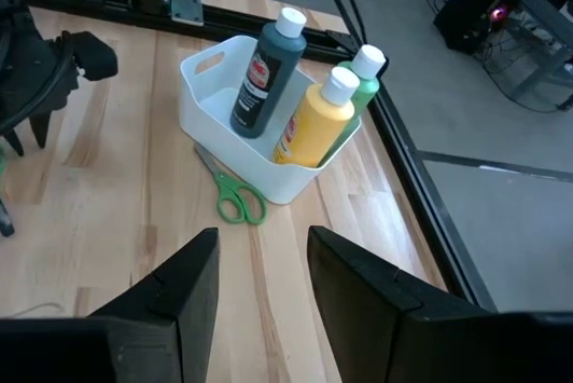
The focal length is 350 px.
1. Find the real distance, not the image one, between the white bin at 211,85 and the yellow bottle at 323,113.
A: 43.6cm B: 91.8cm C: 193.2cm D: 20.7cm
D
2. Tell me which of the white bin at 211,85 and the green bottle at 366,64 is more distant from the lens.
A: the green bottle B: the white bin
B
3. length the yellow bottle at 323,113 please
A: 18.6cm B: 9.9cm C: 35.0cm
B
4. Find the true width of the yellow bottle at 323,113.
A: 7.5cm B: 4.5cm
B
